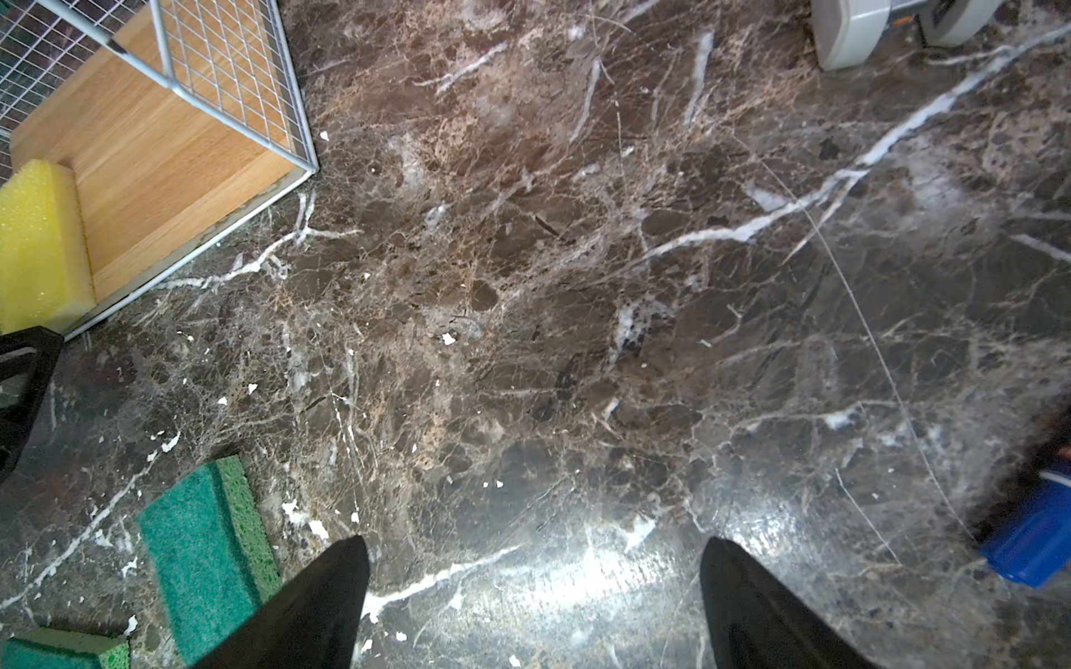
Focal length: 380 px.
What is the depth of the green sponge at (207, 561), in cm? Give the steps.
True span ≈ 7.5 cm
Opposite edges: (157, 577), (267, 542)
Span in the image = √((267 − 157)² + (577 − 542)²) = 115 px
Depth = focal length × true span / span in the image = 380 × 7.5 / 115 = 24.8 cm
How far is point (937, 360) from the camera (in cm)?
15.1
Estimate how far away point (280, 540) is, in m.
0.241
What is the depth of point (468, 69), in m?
0.221
